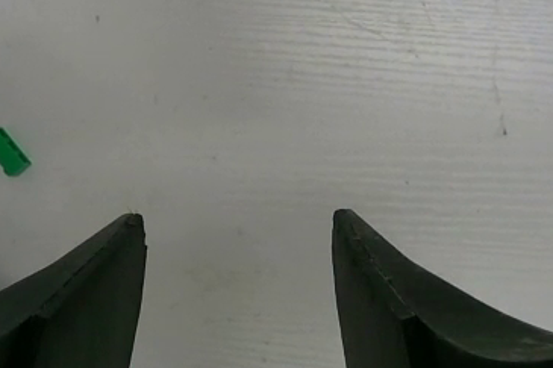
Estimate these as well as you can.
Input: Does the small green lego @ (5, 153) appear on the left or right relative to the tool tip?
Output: left
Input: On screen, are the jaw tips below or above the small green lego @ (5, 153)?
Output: below
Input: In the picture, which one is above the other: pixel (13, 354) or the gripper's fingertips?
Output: the gripper's fingertips
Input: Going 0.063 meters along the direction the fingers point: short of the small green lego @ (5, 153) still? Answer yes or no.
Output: yes
